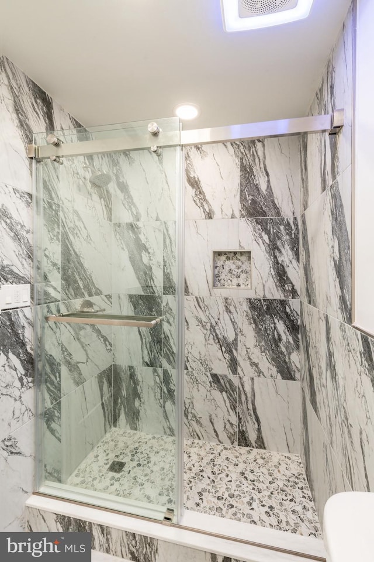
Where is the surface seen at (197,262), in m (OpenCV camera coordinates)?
(0.08, -0.14, 2.04)

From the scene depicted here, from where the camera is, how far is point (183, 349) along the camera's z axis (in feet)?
4.14

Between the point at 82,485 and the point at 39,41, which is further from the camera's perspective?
the point at 82,485

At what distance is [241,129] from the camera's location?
109 centimetres

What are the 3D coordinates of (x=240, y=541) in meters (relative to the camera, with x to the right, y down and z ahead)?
(0.23, 1.10, 1.12)

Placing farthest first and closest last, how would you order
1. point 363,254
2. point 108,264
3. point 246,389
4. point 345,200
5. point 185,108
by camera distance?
point 246,389
point 185,108
point 108,264
point 345,200
point 363,254

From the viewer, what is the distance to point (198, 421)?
2049 mm

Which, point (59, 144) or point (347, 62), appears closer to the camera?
point (347, 62)

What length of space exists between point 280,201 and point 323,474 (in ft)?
5.33

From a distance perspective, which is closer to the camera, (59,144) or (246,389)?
(59,144)

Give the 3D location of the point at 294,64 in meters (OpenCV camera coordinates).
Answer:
(0.52, -1.04, 1.27)

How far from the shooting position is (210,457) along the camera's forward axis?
1848 mm

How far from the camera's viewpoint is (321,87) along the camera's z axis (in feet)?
4.42

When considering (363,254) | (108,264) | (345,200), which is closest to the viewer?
(363,254)

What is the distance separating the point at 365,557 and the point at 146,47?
1.69 metres

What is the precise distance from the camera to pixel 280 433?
1919mm

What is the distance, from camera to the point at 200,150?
2027 mm

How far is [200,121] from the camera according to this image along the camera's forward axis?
178 cm

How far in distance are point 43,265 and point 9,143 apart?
586 millimetres

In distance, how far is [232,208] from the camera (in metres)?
1.96

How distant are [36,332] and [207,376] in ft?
4.04

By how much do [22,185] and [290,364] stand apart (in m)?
1.98

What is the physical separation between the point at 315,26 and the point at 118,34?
0.81m
